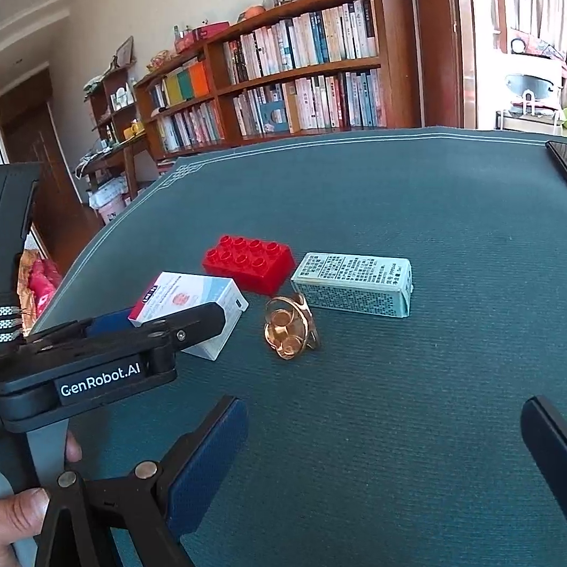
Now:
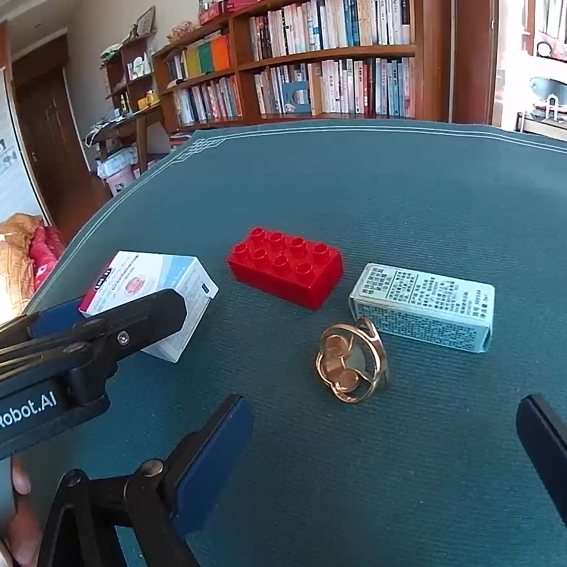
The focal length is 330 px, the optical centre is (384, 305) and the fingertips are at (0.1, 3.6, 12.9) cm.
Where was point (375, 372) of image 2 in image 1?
[305, 333]
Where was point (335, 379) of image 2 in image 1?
[279, 344]
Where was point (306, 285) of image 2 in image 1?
[260, 275]
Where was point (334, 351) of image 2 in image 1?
[278, 322]
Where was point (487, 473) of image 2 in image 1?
[405, 415]
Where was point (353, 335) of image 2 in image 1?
[289, 306]
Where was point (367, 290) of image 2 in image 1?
[304, 273]
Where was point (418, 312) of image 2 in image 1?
[342, 285]
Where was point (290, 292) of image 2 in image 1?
[249, 282]
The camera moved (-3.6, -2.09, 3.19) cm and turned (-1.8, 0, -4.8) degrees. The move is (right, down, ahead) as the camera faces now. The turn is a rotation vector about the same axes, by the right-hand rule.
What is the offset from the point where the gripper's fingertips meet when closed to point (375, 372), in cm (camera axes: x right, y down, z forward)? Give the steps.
In image 1: (305, 333)
Lens distortion: small
Corrected for the turn = (305, 333) rotated by (1.8, 0, 4.8) degrees = (304, 316)
Shift in x = 304 - 375 = -71 px
Pixels from centre = 304 - 384 = -80 px
Depth = (focal length * move right - pixels from centre * move ahead) / shift = (330 * (-3.6) - (-80) * 3.19) / (-71) = (-1188 - (-255.2)) / (-71) = -932.8 / (-71) = 13.1 cm
Right of the camera = (x - centre x) * depth / focal length = (375 - 384) * 13.1 / 330 = -0.4 cm
Down from the camera = (y - centre y) * depth / focal length = (372 - 305) * 13.1 / 330 = 2.7 cm
From the fingertips = (right, down, depth) - fingertips = (-0.4, 2.7, 13.1) - (0.1, 3.6, 12.9) = (-0.5, -0.9, 0.2) cm
Would the fingertips close on that exact spot? maybe
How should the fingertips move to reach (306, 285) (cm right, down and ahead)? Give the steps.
In image 1: (260, 275)
Lens distortion: too large to triangulate
Depth: about 16.2 cm
Right of the camera = (x - centre x) * depth / focal length = (306 - 384) * 16.2 / 330 = -3.8 cm
Down from the camera = (y - centre y) * depth / focal length = (285 - 305) * 16.2 / 330 = -1.0 cm
From the fingertips = (right, down, depth) - fingertips = (-3.8, -1.0, 16.2) - (0.1, 3.6, 12.9) = (-3.9, -4.6, 3.3) cm
Would the fingertips close on that exact spot? no
